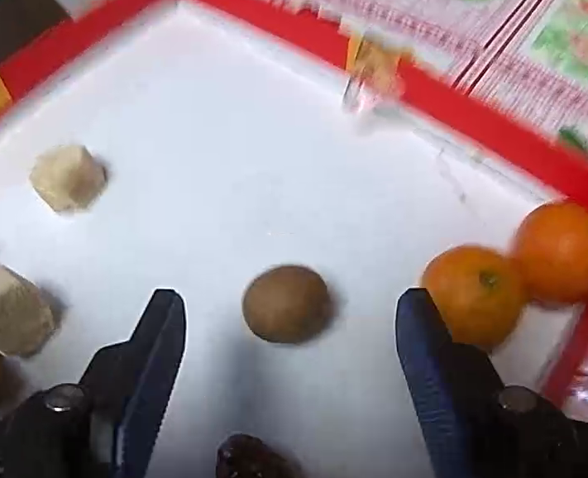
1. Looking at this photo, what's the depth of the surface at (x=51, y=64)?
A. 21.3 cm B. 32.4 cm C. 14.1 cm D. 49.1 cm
A.
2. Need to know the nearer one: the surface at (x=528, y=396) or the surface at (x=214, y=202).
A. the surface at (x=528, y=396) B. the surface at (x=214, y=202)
A.
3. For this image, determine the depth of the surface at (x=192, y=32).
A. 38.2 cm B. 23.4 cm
B.
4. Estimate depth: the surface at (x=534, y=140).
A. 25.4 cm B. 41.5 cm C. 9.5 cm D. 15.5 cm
D.
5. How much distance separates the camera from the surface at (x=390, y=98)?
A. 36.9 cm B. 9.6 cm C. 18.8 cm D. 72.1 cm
C.
